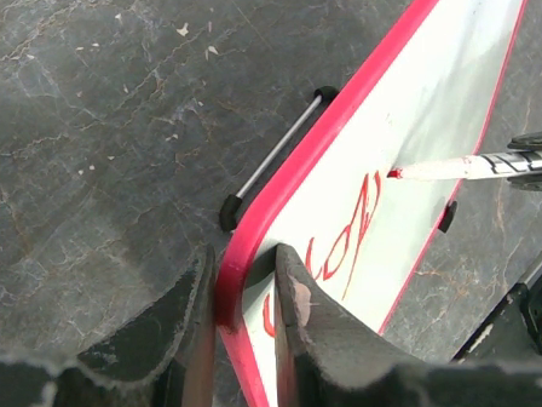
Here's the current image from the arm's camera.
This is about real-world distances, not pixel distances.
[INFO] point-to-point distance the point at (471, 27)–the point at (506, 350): 0.395 m
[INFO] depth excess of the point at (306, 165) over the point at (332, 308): 0.042 m
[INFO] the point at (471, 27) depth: 0.249 m
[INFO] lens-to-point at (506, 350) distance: 0.536 m
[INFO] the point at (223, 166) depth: 0.363 m
